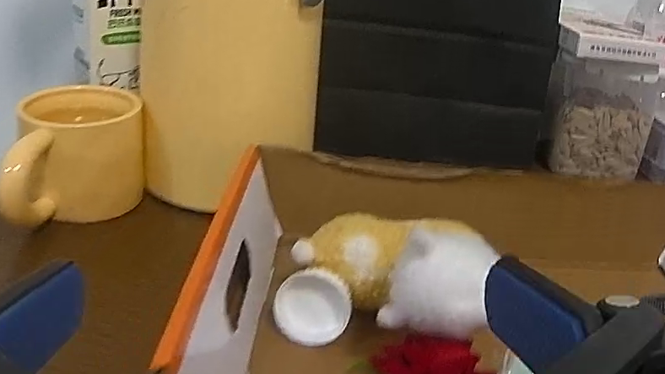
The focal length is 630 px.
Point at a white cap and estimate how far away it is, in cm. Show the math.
Position in the image: (310, 305)
Opposite edges: (277, 290), (347, 325)
Apparent span = √((347 − 277)² + (325 − 290)²) = 78 px
True span ≈ 4.2 cm
Depth = focal length × true span ÷ apparent span = 630 × 4.2 ÷ 78 = 33.9 cm
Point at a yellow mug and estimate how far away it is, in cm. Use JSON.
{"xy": [74, 152], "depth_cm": 41.5}
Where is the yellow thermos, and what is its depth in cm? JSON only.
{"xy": [235, 2], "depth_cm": 42.1}
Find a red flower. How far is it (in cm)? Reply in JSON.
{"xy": [427, 367], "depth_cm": 26.6}
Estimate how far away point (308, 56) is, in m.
0.46
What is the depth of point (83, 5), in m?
0.52
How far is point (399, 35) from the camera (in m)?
0.56
